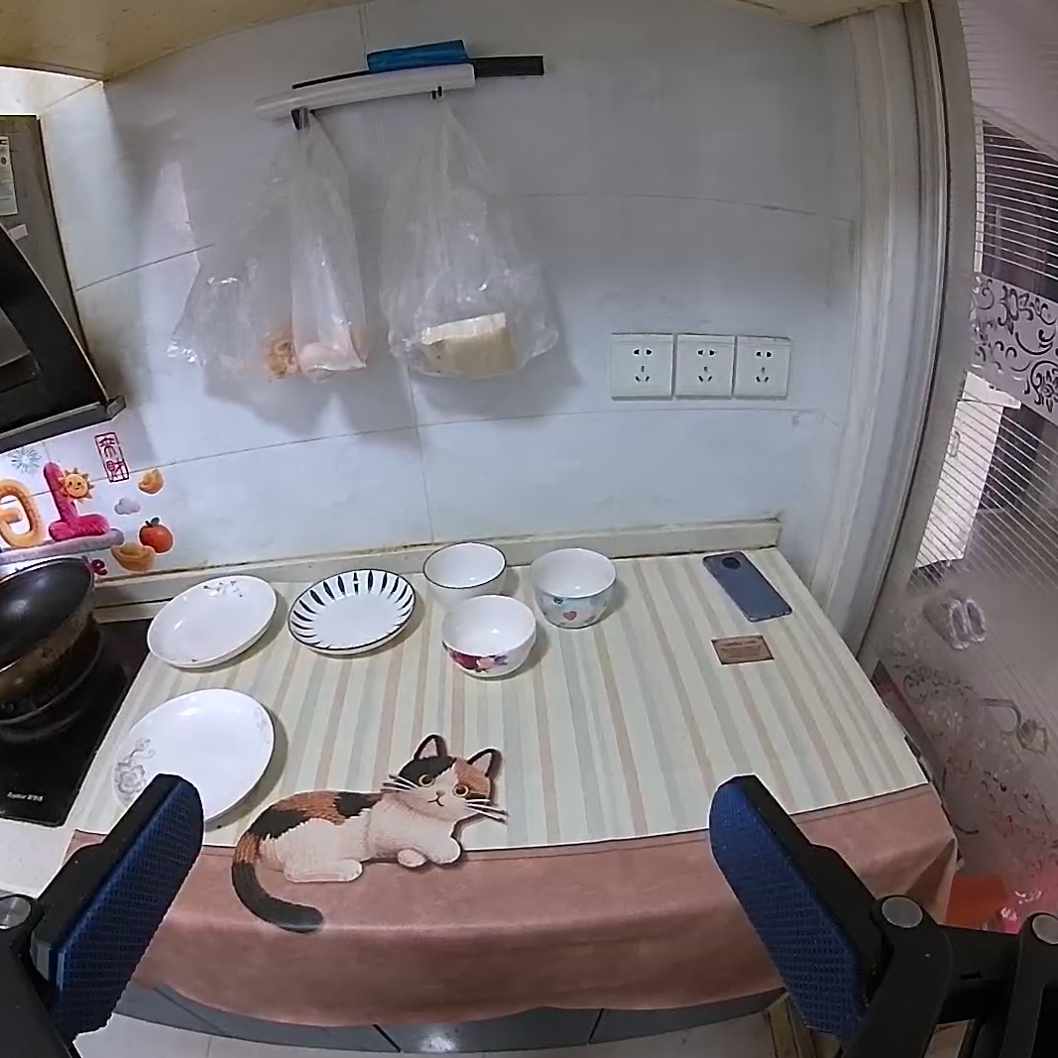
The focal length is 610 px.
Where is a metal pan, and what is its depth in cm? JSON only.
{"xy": [5, 640], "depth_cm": 78.2}
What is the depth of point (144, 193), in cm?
59.9
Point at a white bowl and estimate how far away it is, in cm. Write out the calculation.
Position in the image: (490, 635)
Edge pixels: (441, 636), (534, 636)
Apparent span = 534 - 441 = 93 px
Physical span ~ 11.6 cm
Distance from the camera = focal length * physical span / apparent span = 610 * 11.6 / 93 = 76.1 cm
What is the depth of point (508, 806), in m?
0.604
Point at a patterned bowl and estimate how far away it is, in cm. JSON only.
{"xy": [572, 581], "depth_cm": 85.3}
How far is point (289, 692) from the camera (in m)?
0.771
